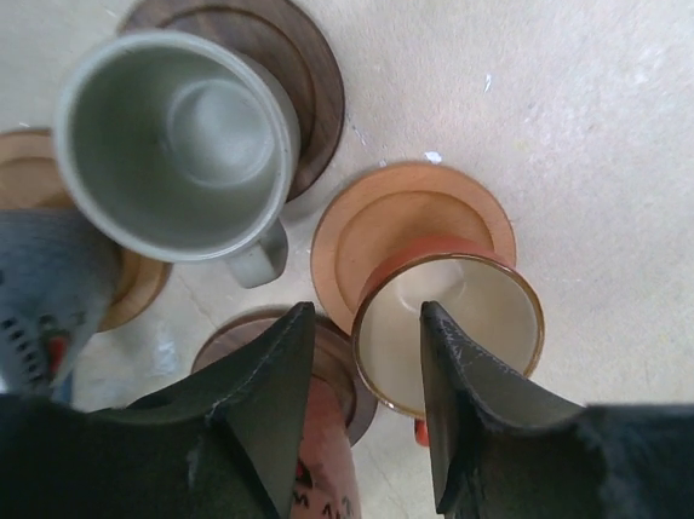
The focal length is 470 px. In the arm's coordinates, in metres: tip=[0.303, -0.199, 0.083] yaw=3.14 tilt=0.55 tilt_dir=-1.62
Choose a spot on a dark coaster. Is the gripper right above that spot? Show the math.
Dark coaster: at (261, 35)
Spot straight below the gripper: (370, 252)
Offset right in the image: about -0.039 m
Offset up in the image: about 0.087 m
Image right, in the arm's axes = (cos(yaw), sin(yaw)) = (cos(3.14), sin(3.14)) = (-1.000, 0.002)
Image up, in the arm's axes = (-sin(yaw), cos(yaw)) = (-0.002, -1.000)
Move = offset right * image right + offset up * image up = -0.039 * (-1.000, 0.002) + 0.087 * (-0.002, -1.000) = (0.039, -0.087) m
New position = tip + move = (0.303, -0.199) + (0.039, -0.087) = (0.342, -0.286) m
Length of the move = sqrt(0.039^2 + (-0.087)^2) = 0.095 m
Lined up (within 0.02 m)? 0.095 >= 0.02, so no
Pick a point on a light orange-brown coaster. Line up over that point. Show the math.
Light orange-brown coaster: at (400, 211)
Spot straight below the gripper: (370, 252)
Offset right in the image: about 0.013 m
Offset up in the image: about 0.018 m
Image right, in the arm's axes = (cos(yaw), sin(yaw)) = (cos(3.14), sin(3.14)) = (-1.000, 0.002)
Image up, in the arm's axes = (-sin(yaw), cos(yaw)) = (-0.002, -1.000)
Move = offset right * image right + offset up * image up = 0.013 * (-1.000, 0.002) + 0.018 * (-0.002, -1.000) = (-0.013, -0.018) m
New position = tip + move = (0.303, -0.199) + (-0.013, -0.018) = (0.290, -0.217) m
Length of the move = sqrt((-0.013)^2 + (-0.018)^2) = 0.022 m
Lined up before moving (within 0.02 m)? 0.022 >= 0.02, so no
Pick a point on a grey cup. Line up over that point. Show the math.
Grey cup: at (176, 144)
Spot straight below the gripper: (370, 252)
Offset right in the image: about -0.075 m
Offset up in the image: about 0.047 m
Image right, in the arm's axes = (cos(yaw), sin(yaw)) = (cos(3.14), sin(3.14)) = (-1.000, 0.002)
Image up, in the arm's axes = (-sin(yaw), cos(yaw)) = (-0.002, -1.000)
Move = offset right * image right + offset up * image up = -0.075 * (-1.000, 0.002) + 0.047 * (-0.002, -1.000) = (0.075, -0.047) m
New position = tip + move = (0.303, -0.199) + (0.075, -0.047) = (0.378, -0.246) m
Length of the move = sqrt(0.075^2 + (-0.047)^2) = 0.089 m
Lined up before moving (within 0.02 m)? 0.089 >= 0.02, so no
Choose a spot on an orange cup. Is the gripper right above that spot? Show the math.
Orange cup: at (485, 301)
Spot straight below the gripper: (370, 252)
Offset right in the image: about 0.049 m
Offset up in the image: about -0.020 m
Image right, in the arm's axes = (cos(yaw), sin(yaw)) = (cos(3.14), sin(3.14)) = (-1.000, 0.002)
Image up, in the arm's axes = (-sin(yaw), cos(yaw)) = (-0.002, -1.000)
Move = offset right * image right + offset up * image up = 0.049 * (-1.000, 0.002) + (-0.020) * (-0.002, -1.000) = (-0.049, 0.020) m
New position = tip + move = (0.303, -0.199) + (-0.049, 0.020) = (0.254, -0.179) m
Length of the move = sqrt((-0.049)^2 + 0.020^2) = 0.053 m
Lined up (within 0.02 m)? 0.053 >= 0.02, so no
